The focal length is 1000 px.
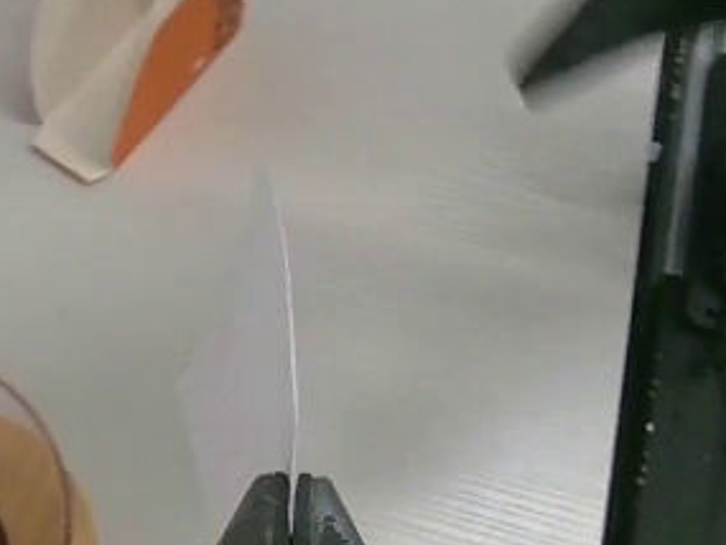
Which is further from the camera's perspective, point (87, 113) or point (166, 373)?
point (87, 113)

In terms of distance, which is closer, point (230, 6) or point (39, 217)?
point (39, 217)

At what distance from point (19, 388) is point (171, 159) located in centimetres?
16.2

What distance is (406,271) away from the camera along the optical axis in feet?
1.90

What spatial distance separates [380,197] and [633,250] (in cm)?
15.5

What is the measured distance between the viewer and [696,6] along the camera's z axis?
0.19m

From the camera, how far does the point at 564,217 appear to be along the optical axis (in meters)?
0.61

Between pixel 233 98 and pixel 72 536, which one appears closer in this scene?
pixel 72 536

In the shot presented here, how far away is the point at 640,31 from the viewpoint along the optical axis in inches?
7.44

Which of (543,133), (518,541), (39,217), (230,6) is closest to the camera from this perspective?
(518,541)

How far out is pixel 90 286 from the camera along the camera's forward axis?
54.4cm

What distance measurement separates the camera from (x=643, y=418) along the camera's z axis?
560mm

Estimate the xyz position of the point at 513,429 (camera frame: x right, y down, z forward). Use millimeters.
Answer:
(82, 87, 548)

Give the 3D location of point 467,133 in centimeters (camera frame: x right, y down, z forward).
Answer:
(6.3, -8.4, 62.7)

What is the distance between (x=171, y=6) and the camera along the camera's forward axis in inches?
20.39

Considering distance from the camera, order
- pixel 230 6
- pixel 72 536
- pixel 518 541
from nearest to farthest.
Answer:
1. pixel 72 536
2. pixel 518 541
3. pixel 230 6

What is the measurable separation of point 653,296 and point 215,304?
0.26m

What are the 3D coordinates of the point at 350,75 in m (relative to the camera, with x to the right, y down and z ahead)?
(-0.009, -0.121, 0.632)

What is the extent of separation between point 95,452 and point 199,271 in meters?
0.12

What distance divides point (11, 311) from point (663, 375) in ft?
1.20

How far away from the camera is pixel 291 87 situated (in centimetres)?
62.1

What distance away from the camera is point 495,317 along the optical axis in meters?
0.58

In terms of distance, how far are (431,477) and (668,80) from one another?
317 millimetres
